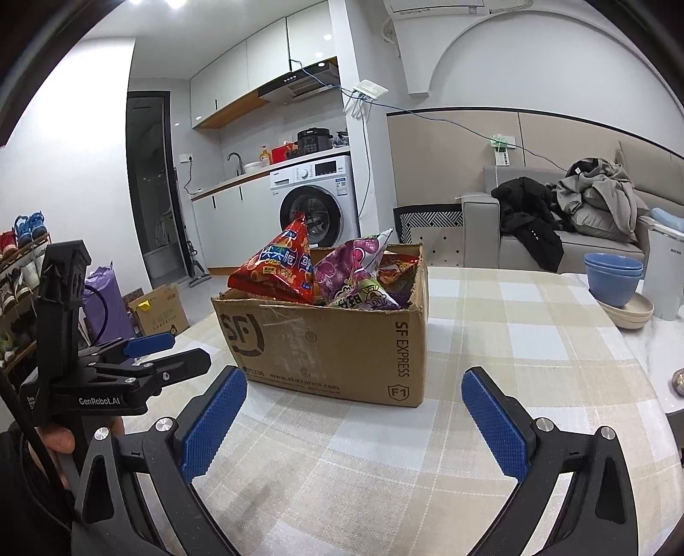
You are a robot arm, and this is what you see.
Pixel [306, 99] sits 1985 millimetres from the camera.
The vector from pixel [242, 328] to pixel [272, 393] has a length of 82 millimetres.
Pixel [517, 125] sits 1449 millimetres from the camera.
